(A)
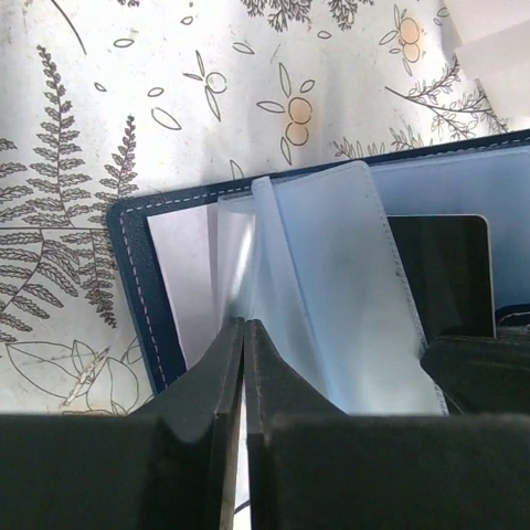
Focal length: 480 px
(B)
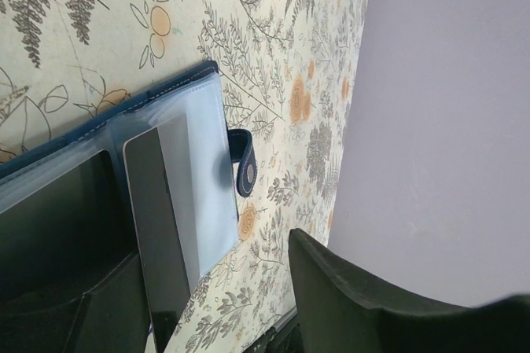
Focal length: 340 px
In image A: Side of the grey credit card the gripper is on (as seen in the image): left
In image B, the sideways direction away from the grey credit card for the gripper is right.
